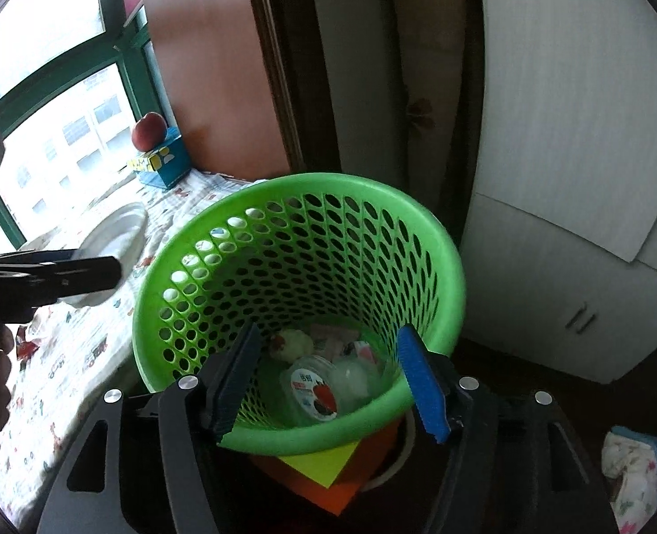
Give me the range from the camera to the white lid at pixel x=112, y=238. 0.163 m
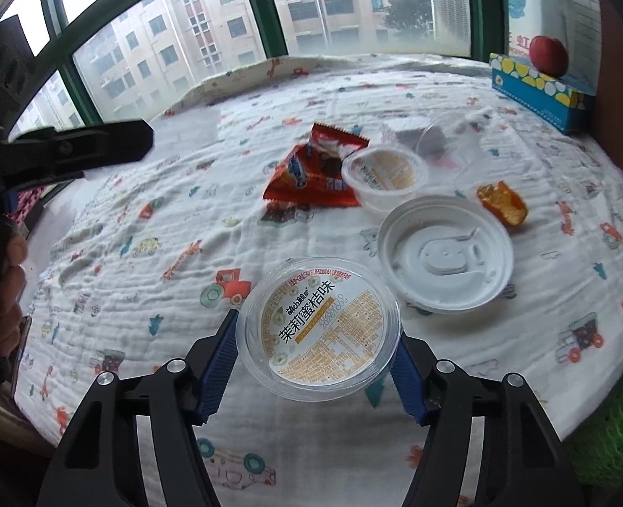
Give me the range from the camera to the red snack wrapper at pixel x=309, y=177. 0.214 m
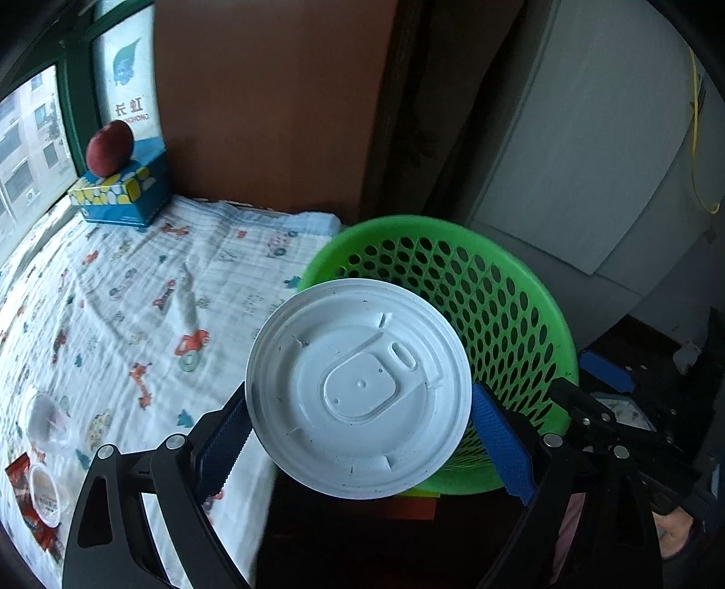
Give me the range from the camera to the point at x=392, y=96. 0.217 m
